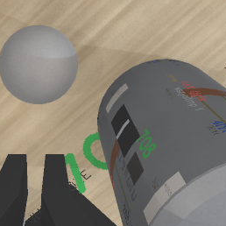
how far is the ball in front of gripper along the direction its pointing
[mm] No need to be exact. -> 45 millimeters
vertical distance from gripper axis to the ball (gripper frame)? [mm] No need to be exact. -> 27 millimeters up
